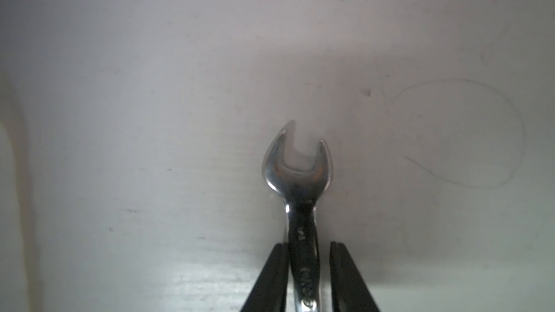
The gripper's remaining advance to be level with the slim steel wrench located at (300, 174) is 1.1 cm.
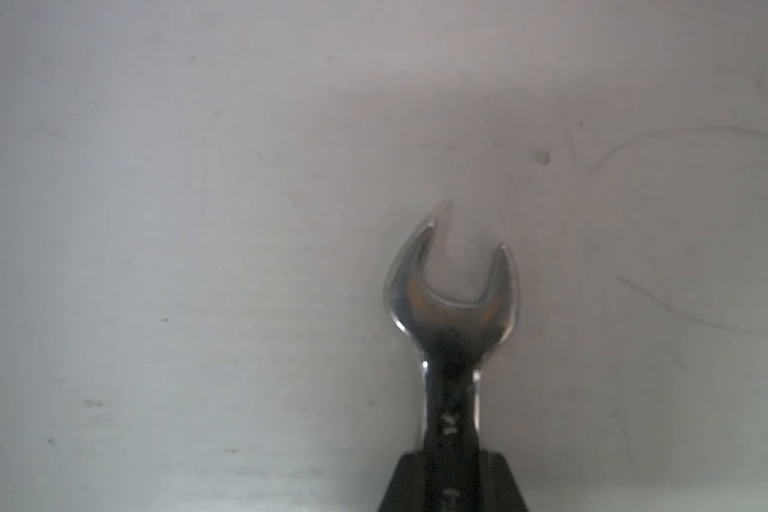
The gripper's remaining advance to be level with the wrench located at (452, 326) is 1.0 cm.
